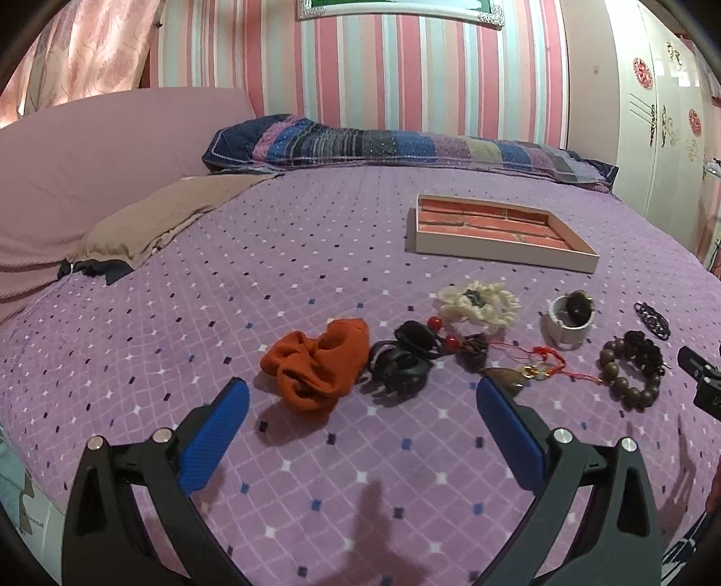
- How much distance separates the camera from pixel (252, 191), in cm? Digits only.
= 79.4
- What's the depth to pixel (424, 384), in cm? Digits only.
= 19.7
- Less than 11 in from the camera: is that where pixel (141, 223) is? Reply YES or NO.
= NO
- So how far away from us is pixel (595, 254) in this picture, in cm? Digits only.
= 34.7
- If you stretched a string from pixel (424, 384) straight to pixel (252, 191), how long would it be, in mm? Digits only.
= 819
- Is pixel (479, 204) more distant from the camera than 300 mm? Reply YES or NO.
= YES
